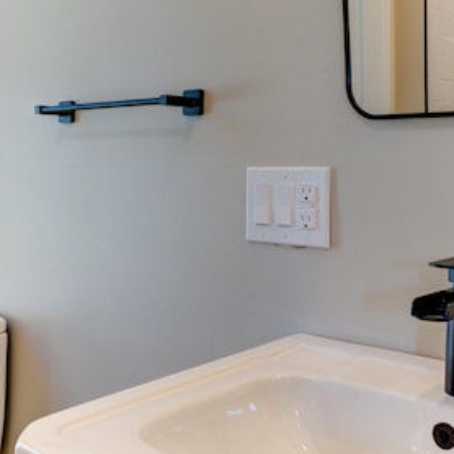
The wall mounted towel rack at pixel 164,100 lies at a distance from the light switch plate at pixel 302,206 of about 0.35 metres.
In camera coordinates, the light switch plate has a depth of 1.42 metres.
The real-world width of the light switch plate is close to 0.16 metres.
